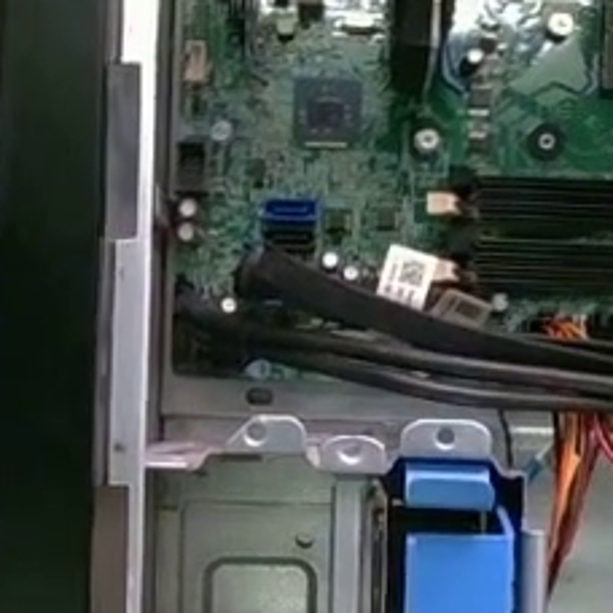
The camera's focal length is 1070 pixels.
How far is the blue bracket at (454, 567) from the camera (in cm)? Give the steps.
Real span ~ 2.1 cm
Edge pixels: (405, 567), (516, 569)
Span in pixels = sqrt((516 - 405)**2 + (569 - 567)**2) = 111 px
Distance = focal length * real span / span in pixels = 1070 * 2.1 / 111 = 20.2 cm
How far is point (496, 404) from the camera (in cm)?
27.3
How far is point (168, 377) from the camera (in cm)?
34.5
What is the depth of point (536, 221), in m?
0.338
